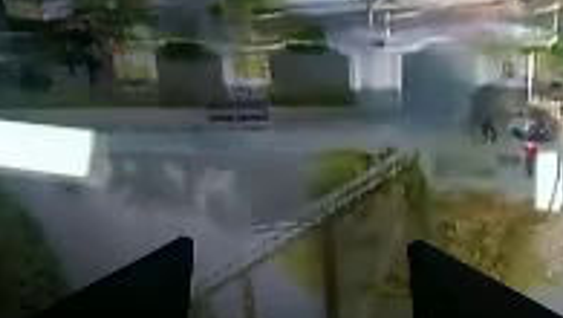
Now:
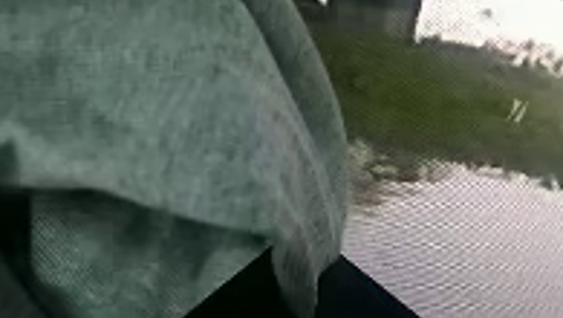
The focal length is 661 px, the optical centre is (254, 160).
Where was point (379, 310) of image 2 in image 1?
on the gripper
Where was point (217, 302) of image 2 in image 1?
on the gripper
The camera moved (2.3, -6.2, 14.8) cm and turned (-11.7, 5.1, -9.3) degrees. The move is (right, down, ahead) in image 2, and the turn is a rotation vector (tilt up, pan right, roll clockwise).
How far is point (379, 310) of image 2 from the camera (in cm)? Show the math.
Same point in image 1: it moves with the camera, so can't triangulate
Estimated depth ~ 12.1 cm
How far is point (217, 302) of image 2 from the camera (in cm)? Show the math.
Same point in image 1: it moves with the camera, so can't triangulate
Estimated depth ~ 12.4 cm
